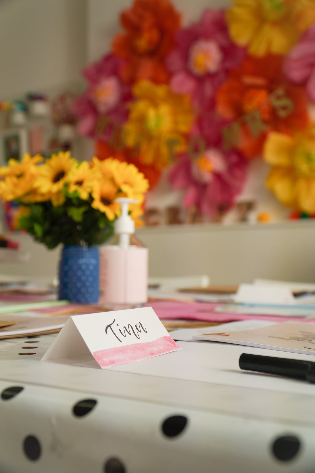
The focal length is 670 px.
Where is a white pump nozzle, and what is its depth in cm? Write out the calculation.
Position in the image: (124, 222)
Opposite edges: (124, 247), (125, 197)
Size in pixels = √((125 − 124)² + (247 − 197)²) = 50 px
Physical size ≈ 8.0 cm
Depth = focal length × physical size ÷ size in pixels = 670 × 8.0 ÷ 50 = 107.2 cm
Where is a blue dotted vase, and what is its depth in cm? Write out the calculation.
Position in the image: (79, 274)
Opposite edges: (79, 246), (79, 302)
Size in pixels = 302 − 246 = 56 px
Physical size ≈ 10.2 cm
Depth = focal length × physical size ÷ size in pixels = 670 × 10.2 ÷ 56 = 122.0 cm
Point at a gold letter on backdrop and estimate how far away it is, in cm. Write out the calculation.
Position in the image: (281, 103)
Opposite edges: (275, 90), (287, 115)
Size in pixels = √((287 − 275)² + (115 − 90)²) = 28 px
Physical size ≈ 10.3 cm
Depth = focal length × physical size ÷ size in pixels = 670 × 10.3 ÷ 28 = 246.5 cm
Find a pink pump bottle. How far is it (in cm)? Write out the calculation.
Position in the image: (124, 265)
Opposite edges: (123, 308), (124, 197)
Size in pixels = √((124 − 123)² + (308 − 197)²) = 111 px
Physical size ≈ 17.5 cm
Depth = focal length × physical size ÷ size in pixels = 670 × 17.5 ÷ 111 = 105.6 cm
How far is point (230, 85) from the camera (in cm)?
260.8
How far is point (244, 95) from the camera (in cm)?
257.1
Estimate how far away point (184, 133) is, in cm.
278.7
